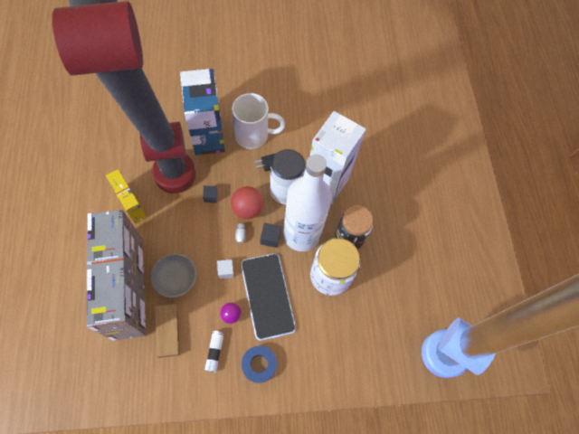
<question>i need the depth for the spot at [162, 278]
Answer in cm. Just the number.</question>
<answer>94.4</answer>
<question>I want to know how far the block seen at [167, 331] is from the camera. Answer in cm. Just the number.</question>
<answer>89.0</answer>
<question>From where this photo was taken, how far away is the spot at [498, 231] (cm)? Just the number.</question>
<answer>102.2</answer>
